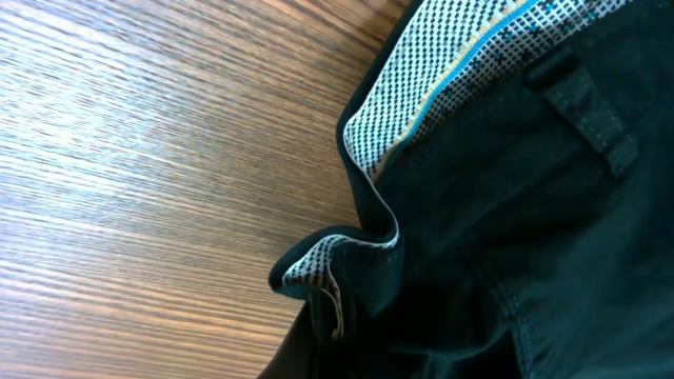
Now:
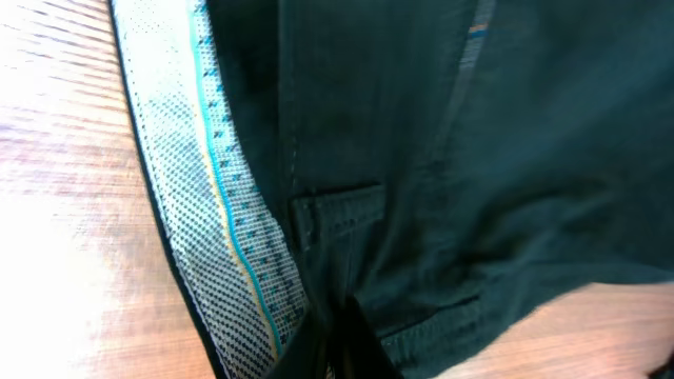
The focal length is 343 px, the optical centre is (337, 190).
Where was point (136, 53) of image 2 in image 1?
out of view
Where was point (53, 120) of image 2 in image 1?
out of view
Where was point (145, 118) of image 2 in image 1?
out of view
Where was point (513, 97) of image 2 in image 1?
out of view
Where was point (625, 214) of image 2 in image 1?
out of view
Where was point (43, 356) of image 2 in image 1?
[107, 232]
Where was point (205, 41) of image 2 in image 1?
out of view
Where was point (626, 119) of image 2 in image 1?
out of view
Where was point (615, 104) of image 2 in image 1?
out of view
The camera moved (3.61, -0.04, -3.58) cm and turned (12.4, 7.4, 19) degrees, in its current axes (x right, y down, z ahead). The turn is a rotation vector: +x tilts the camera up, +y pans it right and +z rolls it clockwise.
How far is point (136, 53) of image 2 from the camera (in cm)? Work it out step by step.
Same point in image 1: out of view, so can't triangulate
Depth ≈ 11.0 cm
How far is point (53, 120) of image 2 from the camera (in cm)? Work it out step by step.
Same point in image 1: out of view, so can't triangulate
Depth ≈ 10.9 cm
